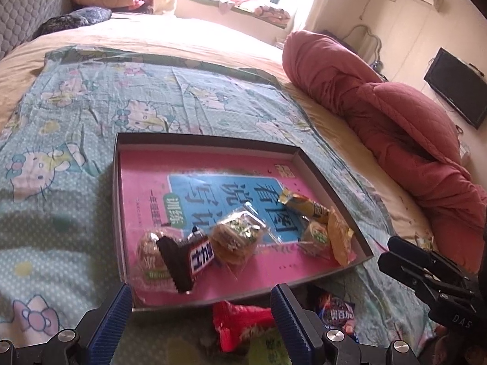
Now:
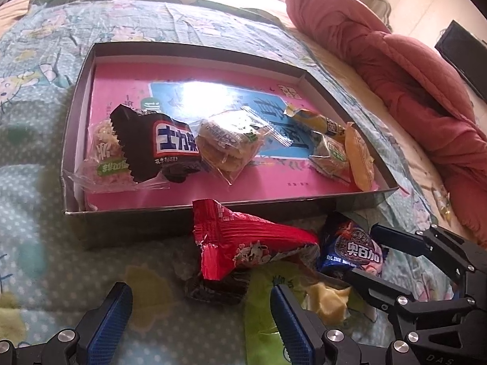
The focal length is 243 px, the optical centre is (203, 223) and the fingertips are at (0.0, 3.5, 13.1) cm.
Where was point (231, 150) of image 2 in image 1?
[237, 252]
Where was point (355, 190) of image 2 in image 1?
[334, 265]
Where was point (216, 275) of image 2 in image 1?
[229, 347]
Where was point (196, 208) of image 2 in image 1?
[214, 308]
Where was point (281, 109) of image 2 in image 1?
[277, 194]
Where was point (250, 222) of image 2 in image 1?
[249, 313]
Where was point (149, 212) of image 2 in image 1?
[184, 307]
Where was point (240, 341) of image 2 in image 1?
out of view
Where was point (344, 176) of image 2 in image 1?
[325, 255]
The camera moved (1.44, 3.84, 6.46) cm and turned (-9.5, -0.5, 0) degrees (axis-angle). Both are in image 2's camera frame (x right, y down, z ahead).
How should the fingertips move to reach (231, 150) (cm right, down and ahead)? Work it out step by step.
Match in image 1: (237, 252)
Lens distortion: small
Without the rotation = (237, 252) rotated by (9.5, 0.5, 0) degrees = (239, 212)
Parallax in y = 212 - 150 = 62 px
Pixels from centre = 212 - 223 = -11 px
Depth = (focal length × move down - pixels from centre × move ahead) / parallax = (243 × 3.84 - (-11) × 6.46) / 62 = (933.12 - (-71.06)) / 62 = 1004.18 / 62 = 16.2 cm
Right of the camera ≈ 1.9 cm
Down from the camera ≈ -5.0 cm
From the fingertips = (right, down, depth) - fingertips = (1.9, -5.0, 16.2) - (0.0, 3.5, 13.1) = (1.9, -8.5, 3.1) cm
Is that point where the fingertips would close? no
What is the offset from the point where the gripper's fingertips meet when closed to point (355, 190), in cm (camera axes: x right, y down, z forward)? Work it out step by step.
Match in image 1: (334, 265)
Lens distortion: too large to triangulate
Depth ≈ 21.1 cm
Right of the camera ≈ 15.5 cm
Down from the camera ≈ -3.4 cm
From the fingertips = (right, down, depth) - fingertips = (15.5, -3.4, 21.1) - (0.0, 3.5, 13.1) = (15.5, -6.9, 8.0) cm
Is that point where the fingertips would close? no
